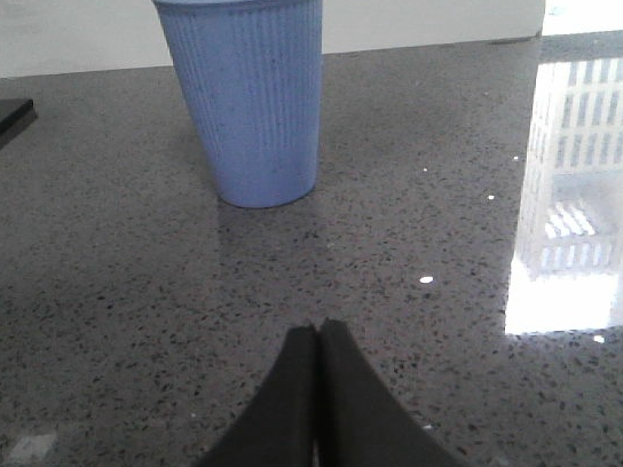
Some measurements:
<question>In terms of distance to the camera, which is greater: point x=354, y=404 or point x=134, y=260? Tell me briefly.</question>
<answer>I think point x=134, y=260.</answer>
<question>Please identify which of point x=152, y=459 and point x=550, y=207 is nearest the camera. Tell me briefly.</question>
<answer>point x=152, y=459</answer>
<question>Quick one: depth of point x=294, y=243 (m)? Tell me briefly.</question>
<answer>Estimated at 0.265 m.</answer>
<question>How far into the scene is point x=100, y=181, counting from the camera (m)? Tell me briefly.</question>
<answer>Estimated at 0.343 m.</answer>
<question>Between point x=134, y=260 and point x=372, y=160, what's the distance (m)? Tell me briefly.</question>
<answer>About 0.151 m.</answer>
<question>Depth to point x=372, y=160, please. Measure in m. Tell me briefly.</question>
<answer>Roughly 0.338 m.</answer>
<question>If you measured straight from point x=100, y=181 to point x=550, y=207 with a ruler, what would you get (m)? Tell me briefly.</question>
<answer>Approximately 0.256 m.</answer>
